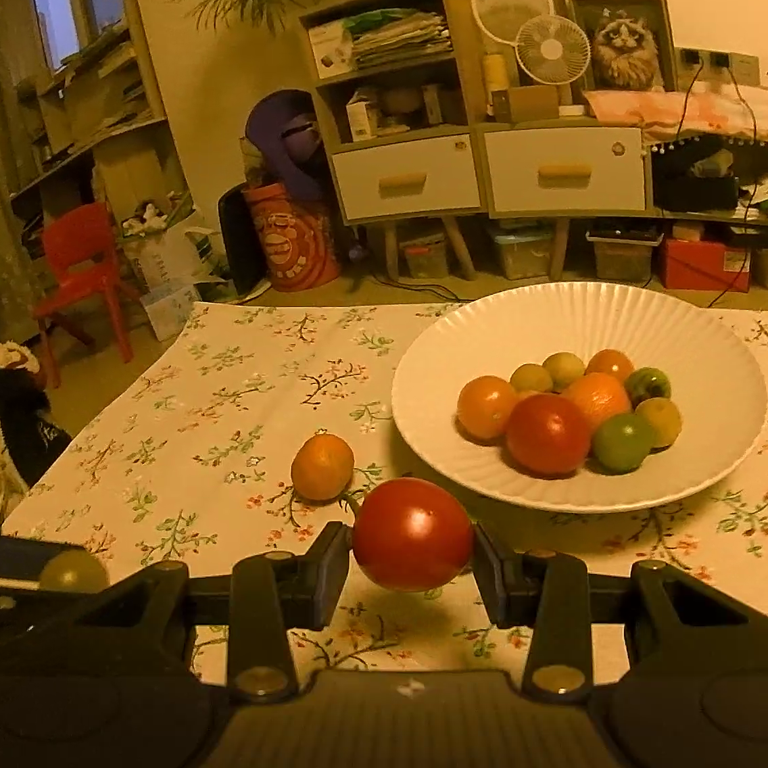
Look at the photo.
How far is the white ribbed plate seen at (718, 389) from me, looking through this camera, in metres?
That's 0.242 metres.
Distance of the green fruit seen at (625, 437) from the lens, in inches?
It's about 8.4 inches away.
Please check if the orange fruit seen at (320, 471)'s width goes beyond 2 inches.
No.
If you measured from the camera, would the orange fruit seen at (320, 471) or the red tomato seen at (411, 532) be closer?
The closer one is the red tomato.
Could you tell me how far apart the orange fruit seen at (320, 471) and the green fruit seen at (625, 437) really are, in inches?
The distance is about 6.1 inches.
